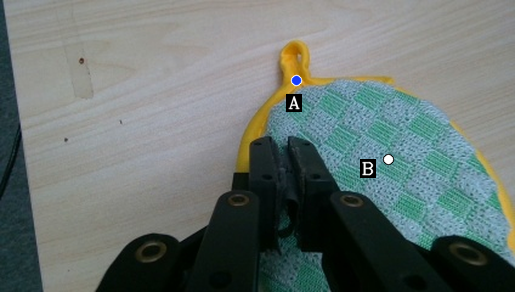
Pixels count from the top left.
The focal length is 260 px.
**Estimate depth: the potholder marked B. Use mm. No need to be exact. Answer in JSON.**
{"estimate_mm": 108}

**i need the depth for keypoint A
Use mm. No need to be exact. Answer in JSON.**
{"estimate_mm": 137}

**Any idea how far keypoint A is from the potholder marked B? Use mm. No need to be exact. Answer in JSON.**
{"estimate_mm": 59}

